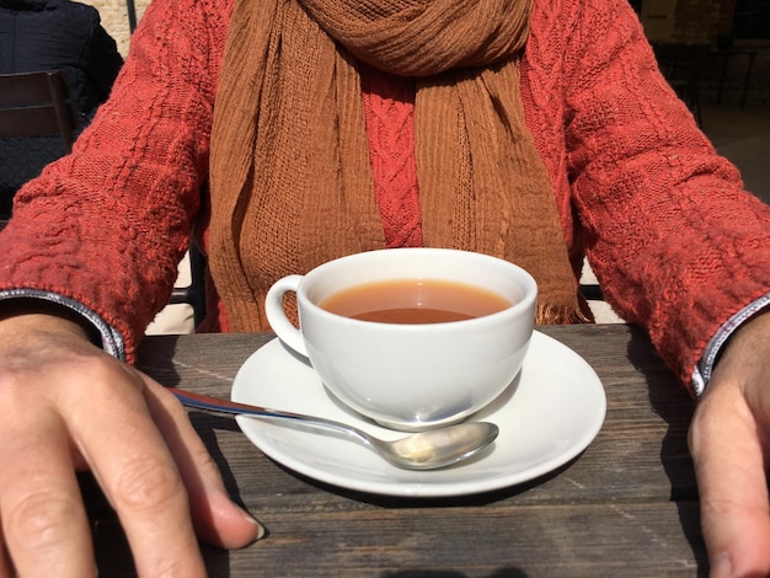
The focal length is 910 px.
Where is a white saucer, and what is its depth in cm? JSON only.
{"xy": [512, 460], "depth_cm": 37.5}
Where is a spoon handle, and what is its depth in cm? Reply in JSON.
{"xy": [257, 410], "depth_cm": 39.8}
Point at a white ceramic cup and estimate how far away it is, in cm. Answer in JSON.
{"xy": [411, 352], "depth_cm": 37.1}
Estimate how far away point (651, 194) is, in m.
0.553
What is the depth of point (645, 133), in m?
0.582
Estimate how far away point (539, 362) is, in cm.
44.9
